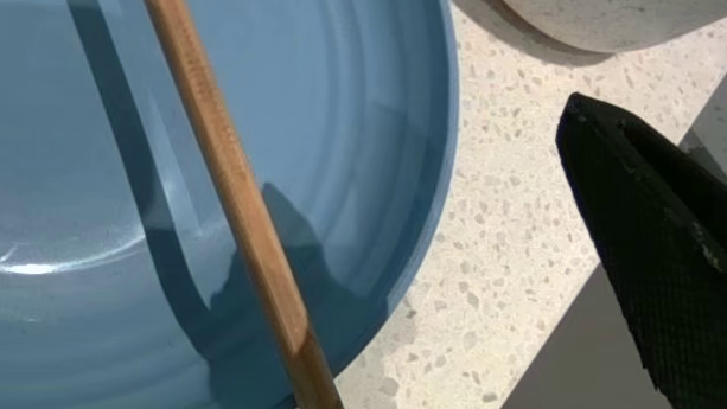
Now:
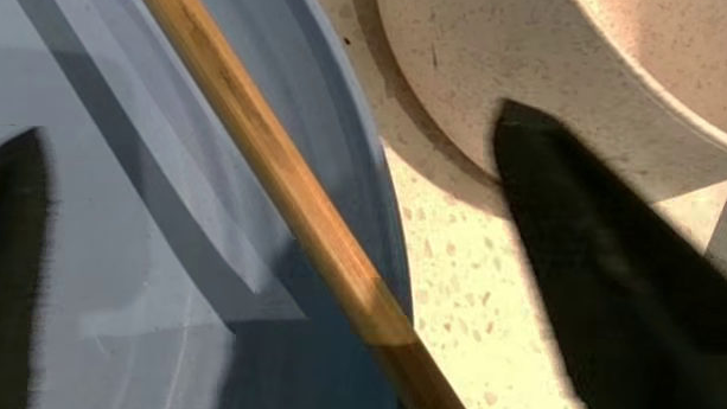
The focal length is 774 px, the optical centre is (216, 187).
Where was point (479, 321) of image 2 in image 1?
[510, 128]
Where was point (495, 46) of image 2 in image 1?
out of view
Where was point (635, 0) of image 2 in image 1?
out of view
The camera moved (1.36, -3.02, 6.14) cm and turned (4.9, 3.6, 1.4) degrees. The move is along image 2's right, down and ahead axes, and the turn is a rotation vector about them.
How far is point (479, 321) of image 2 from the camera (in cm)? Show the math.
Match in image 1: (510, 128)
Lens distortion: small
With the camera's turn undone = (510, 128) rotated by (-4.9, -3.6, -1.4) degrees = (454, 188)
Parallax in y = 188 - 321 = -133 px
Pixels from centre = 188 - 187 = 1 px
Depth = (focal length × move down - pixels from centre × move ahead) / parallax = (774 × (-3.02) - 1 × 6.14) / (-133) = (-2337.48 - 6.14) / (-133) = -2343.62 / (-133) = 17.6 cm
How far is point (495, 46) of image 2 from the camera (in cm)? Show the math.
Match in image 1: out of view, so can't triangulate
Depth ≈ 15.7 cm
